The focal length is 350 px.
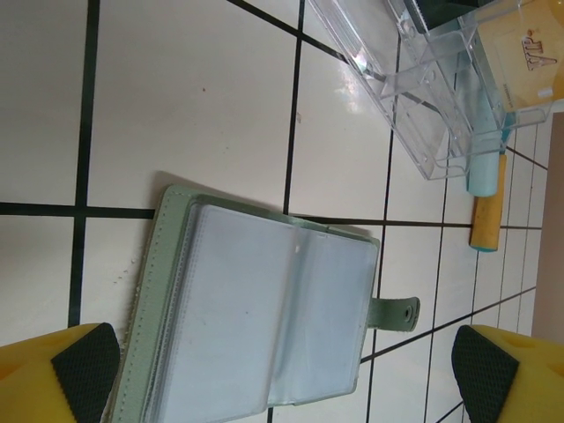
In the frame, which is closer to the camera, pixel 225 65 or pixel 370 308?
pixel 225 65

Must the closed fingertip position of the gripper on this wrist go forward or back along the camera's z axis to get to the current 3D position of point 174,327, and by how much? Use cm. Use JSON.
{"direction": "forward", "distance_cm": 4.9}

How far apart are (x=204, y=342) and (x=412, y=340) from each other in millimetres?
215

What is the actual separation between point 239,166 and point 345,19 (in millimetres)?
119

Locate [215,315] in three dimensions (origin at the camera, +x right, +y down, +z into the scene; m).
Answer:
(-0.029, 0.046, 0.156)

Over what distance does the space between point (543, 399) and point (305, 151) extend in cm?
15.4

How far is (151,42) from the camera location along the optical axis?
0.444ft

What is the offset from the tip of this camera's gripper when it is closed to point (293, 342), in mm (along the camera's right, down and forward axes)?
(6, 36, 95)

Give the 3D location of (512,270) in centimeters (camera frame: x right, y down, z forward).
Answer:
(32.7, 8.1, 48.6)

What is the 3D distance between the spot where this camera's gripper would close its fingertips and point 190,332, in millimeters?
70

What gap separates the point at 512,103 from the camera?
0.266 m

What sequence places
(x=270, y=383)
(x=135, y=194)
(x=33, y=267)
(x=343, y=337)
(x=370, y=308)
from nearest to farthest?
(x=33, y=267) < (x=135, y=194) < (x=270, y=383) < (x=343, y=337) < (x=370, y=308)

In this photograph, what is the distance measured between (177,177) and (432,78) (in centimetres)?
23.3

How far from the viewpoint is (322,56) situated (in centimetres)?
20.0

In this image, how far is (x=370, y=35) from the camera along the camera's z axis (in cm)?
22.6

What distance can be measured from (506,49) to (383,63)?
0.268ft

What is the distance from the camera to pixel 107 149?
0.419 feet

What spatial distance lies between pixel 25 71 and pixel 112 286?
0.257 feet

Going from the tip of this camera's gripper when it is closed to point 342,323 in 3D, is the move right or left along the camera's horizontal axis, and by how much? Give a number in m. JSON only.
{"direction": "right", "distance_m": 0.037}

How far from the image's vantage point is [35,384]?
0.064 metres

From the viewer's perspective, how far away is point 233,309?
162 millimetres

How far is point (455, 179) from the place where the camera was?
333 mm

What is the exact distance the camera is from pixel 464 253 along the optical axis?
363mm

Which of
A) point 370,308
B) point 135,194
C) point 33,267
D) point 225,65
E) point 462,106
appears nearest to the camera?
point 33,267

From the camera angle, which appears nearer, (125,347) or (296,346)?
(125,347)

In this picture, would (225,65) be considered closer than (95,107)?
No

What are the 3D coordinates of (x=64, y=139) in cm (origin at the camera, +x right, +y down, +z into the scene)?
(-7.4, -2.5, 11.9)
